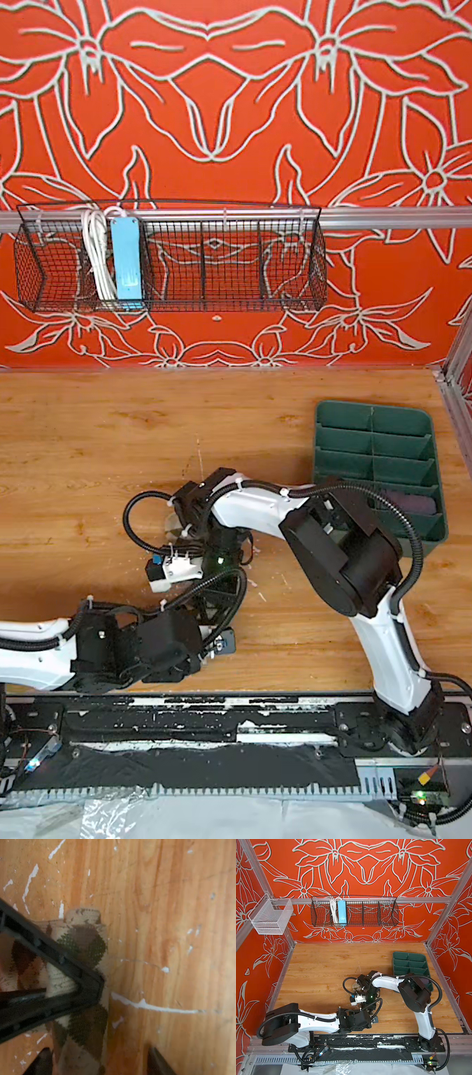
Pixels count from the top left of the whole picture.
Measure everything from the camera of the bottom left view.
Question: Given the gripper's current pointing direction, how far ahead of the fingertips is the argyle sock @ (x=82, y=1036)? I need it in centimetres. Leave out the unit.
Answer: 0.5

